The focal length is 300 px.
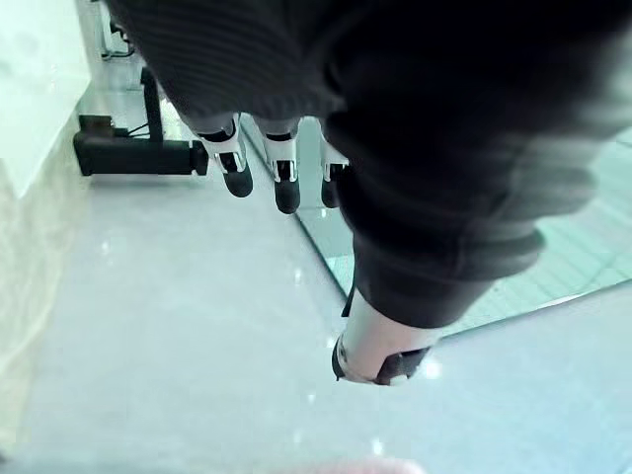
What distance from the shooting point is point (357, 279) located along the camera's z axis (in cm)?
8.3

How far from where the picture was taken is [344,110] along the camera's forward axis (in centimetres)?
6.0

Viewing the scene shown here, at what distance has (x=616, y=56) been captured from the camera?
0.123ft

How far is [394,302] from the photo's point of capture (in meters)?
0.075

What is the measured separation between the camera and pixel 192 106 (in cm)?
8.0

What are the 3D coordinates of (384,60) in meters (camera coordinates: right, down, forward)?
(0.010, -0.030, 0.048)

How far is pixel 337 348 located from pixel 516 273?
7.3 cm

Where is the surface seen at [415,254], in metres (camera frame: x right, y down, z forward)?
(0.019, 0.001, 0.063)

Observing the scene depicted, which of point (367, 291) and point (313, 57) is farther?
point (367, 291)

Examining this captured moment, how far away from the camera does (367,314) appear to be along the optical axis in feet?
0.273

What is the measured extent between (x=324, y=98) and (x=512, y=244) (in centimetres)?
4.9

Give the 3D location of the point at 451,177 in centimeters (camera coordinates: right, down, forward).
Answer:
(2.2, -1.2, 5.1)

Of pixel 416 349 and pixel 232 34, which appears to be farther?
pixel 416 349

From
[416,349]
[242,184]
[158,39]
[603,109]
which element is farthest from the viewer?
[242,184]

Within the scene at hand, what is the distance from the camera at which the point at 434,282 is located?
0.067 m

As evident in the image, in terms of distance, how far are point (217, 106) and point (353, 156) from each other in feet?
0.141

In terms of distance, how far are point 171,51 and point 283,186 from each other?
125 mm

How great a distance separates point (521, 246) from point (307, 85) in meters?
0.056

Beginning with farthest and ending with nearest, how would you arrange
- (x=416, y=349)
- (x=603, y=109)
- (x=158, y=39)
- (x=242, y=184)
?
(x=242, y=184)
(x=416, y=349)
(x=158, y=39)
(x=603, y=109)

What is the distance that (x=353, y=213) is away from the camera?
6.7 cm

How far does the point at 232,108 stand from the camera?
0.080 meters

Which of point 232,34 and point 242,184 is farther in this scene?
point 242,184
